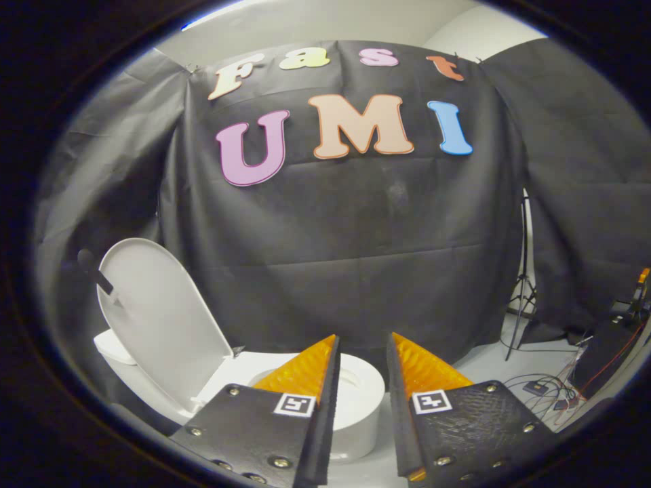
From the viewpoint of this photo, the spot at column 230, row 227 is 779 mm away.
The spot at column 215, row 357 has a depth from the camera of 510 mm.
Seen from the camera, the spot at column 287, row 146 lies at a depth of 728 mm.
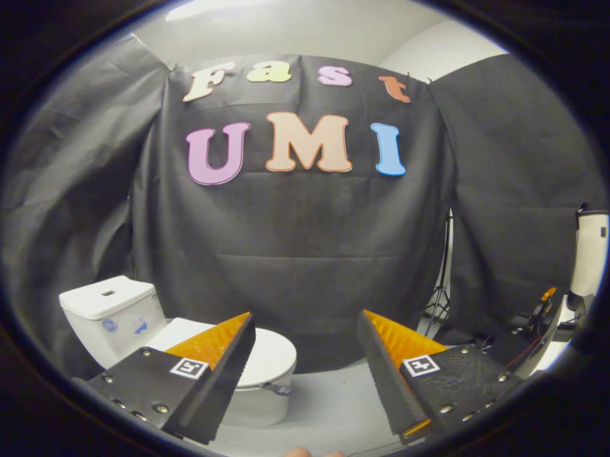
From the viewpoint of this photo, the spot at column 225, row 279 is 812 mm away.
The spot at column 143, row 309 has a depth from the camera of 458 mm.
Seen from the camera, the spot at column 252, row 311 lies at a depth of 812 mm.
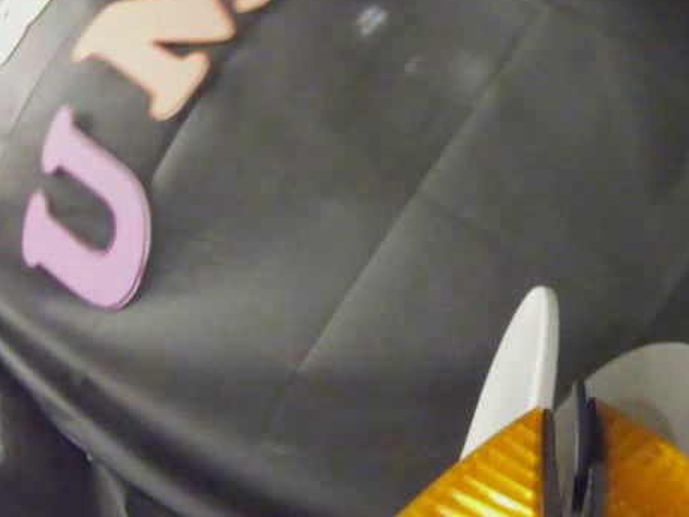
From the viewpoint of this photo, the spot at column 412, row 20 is 621 mm away.
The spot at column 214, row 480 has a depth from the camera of 767 mm.
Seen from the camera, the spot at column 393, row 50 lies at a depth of 632 mm.
